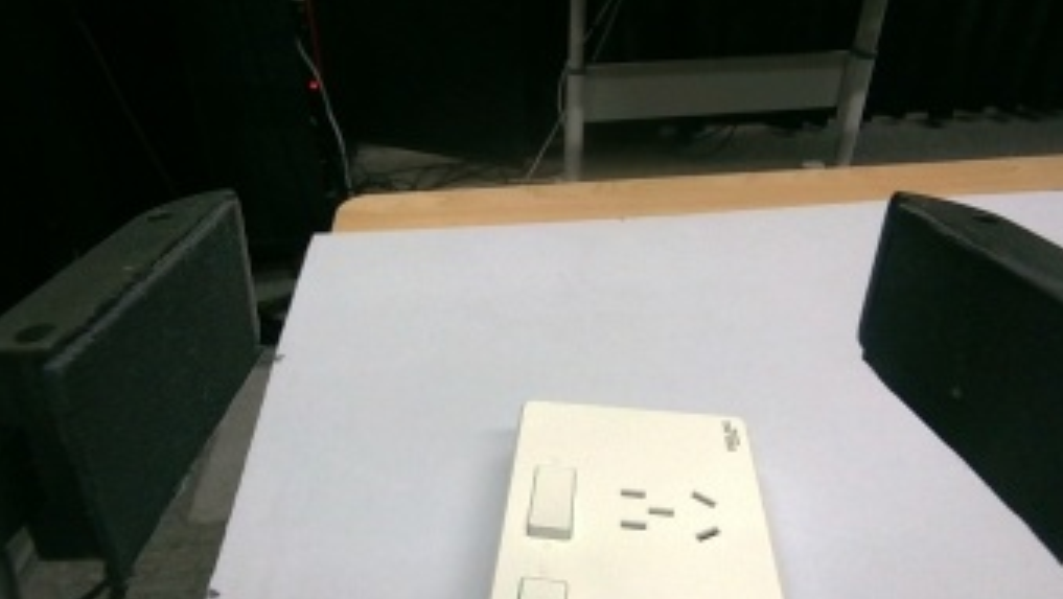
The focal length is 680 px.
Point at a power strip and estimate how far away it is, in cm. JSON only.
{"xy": [634, 544], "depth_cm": 20.8}
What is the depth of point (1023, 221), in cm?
43.8
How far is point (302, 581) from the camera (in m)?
0.224
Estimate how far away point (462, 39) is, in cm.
158.4
